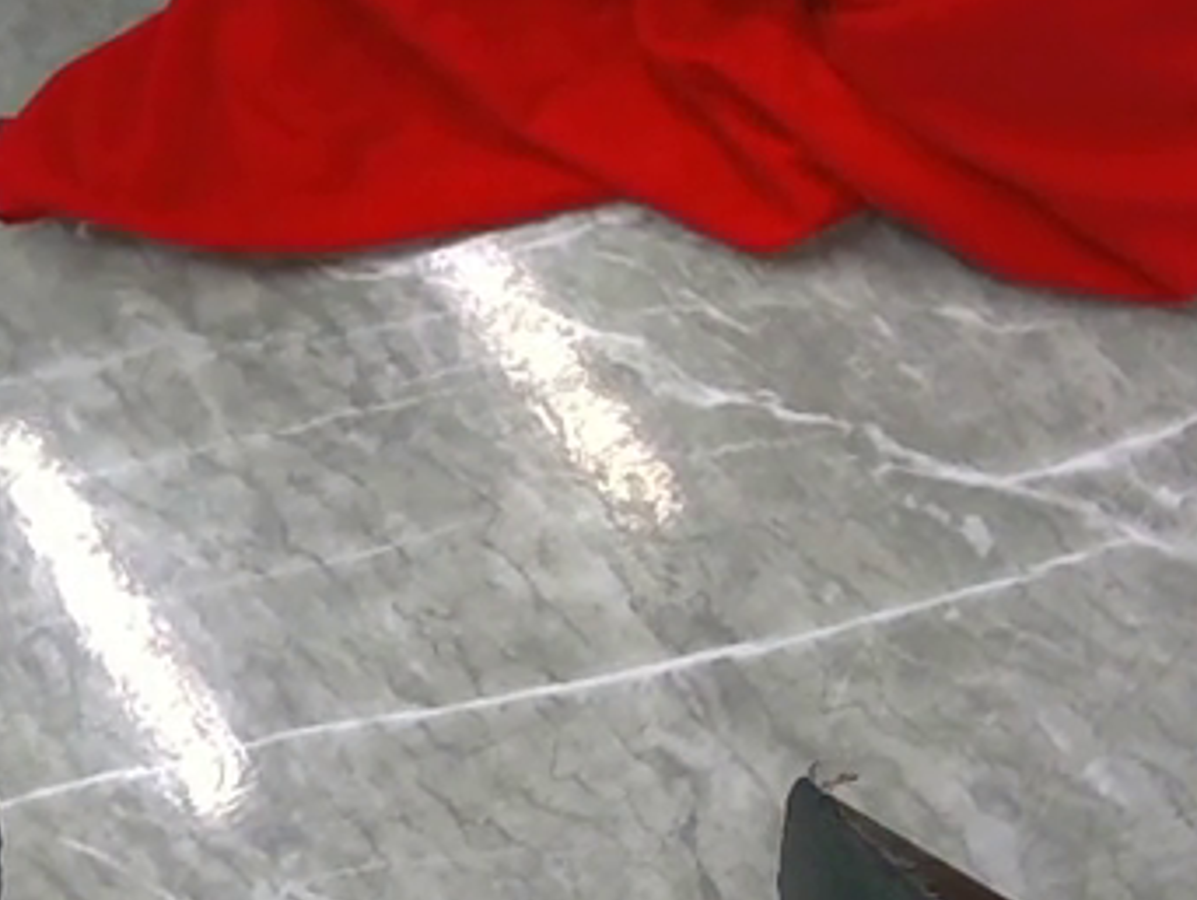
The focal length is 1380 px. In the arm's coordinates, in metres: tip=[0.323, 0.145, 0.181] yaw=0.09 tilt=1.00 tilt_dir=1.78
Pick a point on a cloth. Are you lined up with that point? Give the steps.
Cloth: pixel (1107, 54)
Going straight down, the gripper lands at: (551, 816)
Error right in the image ≈ 0.110 m
Error up in the image ≈ 0.140 m
Image right, in the arm's axes = (cos(yaw), sin(yaw)) = (cos(0.09), sin(0.09)) = (0.996, 0.090)
Image up, in the arm's axes = (-sin(yaw), cos(yaw)) = (-0.090, 0.996)
Move = error right × image right + error up × image up = 0.110 × (0.996, 0.090) + 0.140 × (-0.090, 0.996) = (0.097, 0.149) m
Target = tip + move = (0.323, 0.145) + (0.097, 0.149) = (0.420, 0.294) m
Distance to move = √(0.097² + 0.149²) = 0.178 m
Lined up (within 0.02 m)? 0.178 ≥ 0.02, so no
